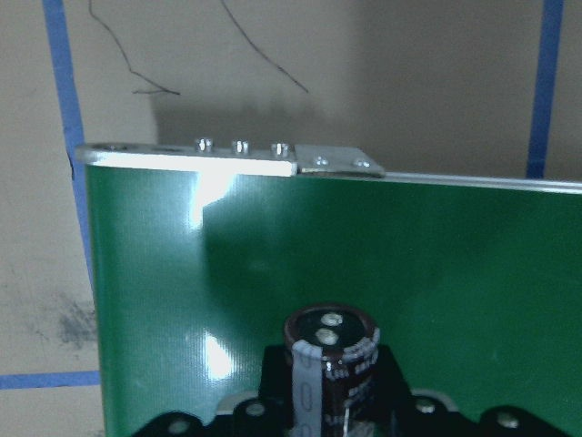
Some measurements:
**From the camera's point of view, which is nearer: the spot at (x=400, y=282) or the capacitor at (x=331, y=362)?
1: the capacitor at (x=331, y=362)
2: the spot at (x=400, y=282)**
1: the capacitor at (x=331, y=362)

**From the camera's point of view, which is nearer: the spot at (x=507, y=338) or the spot at (x=11, y=248)?
1: the spot at (x=507, y=338)
2: the spot at (x=11, y=248)**
1: the spot at (x=507, y=338)

**Depth reading at the spot at (x=550, y=153)?
1: 62 centimetres
2: 37 centimetres
3: 13 centimetres
4: 22 centimetres**
4: 22 centimetres

